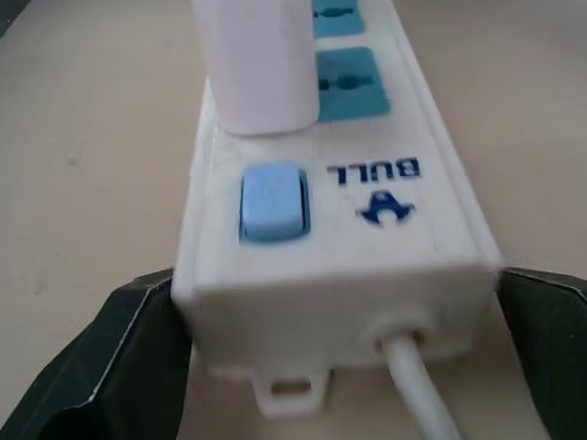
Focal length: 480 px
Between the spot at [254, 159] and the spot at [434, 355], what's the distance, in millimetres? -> 54 millimetres
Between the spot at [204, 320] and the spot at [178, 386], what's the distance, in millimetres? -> 13 millimetres
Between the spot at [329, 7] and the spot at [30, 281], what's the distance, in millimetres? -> 114 millimetres
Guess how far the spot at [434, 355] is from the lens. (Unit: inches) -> 3.6 inches
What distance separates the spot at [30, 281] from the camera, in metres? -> 0.127 metres
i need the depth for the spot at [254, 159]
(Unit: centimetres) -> 10.0 centimetres
